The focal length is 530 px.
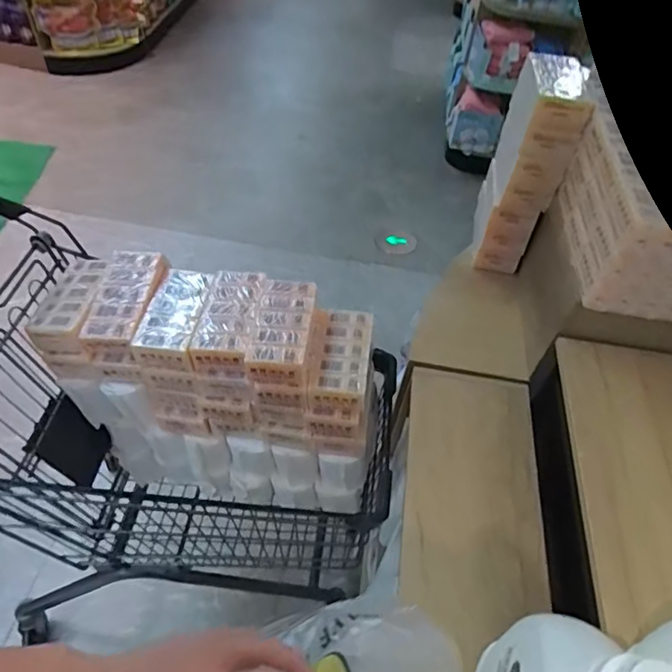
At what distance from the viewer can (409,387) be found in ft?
3.014

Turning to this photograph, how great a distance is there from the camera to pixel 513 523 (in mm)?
749

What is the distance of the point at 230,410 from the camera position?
84.5 centimetres

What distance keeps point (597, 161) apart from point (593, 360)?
0.998 feet

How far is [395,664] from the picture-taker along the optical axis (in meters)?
0.464

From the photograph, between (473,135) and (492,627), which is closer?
(492,627)

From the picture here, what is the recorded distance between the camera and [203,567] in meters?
0.933

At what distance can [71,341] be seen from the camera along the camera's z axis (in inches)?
31.90

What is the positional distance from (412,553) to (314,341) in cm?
34.0

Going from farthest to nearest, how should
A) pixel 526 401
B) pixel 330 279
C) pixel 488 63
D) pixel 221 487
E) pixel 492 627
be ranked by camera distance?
pixel 488 63 → pixel 330 279 → pixel 221 487 → pixel 526 401 → pixel 492 627

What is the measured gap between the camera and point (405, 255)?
2240mm

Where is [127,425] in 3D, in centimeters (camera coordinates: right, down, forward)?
(-36.4, 15.5, 91.6)

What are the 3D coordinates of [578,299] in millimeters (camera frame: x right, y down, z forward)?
(365, -54, 791)

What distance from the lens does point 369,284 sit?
2178 millimetres

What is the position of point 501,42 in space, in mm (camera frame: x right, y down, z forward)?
(760, -1354, 2422)

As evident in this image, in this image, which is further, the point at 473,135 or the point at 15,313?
the point at 473,135

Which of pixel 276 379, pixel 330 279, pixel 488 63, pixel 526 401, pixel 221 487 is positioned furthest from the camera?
pixel 488 63

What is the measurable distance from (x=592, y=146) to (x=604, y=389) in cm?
38.7

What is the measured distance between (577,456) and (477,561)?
0.196 m

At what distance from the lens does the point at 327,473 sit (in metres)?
0.946

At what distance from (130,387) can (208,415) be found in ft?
0.436

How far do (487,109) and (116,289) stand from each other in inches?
88.29

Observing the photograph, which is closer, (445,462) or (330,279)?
(445,462)
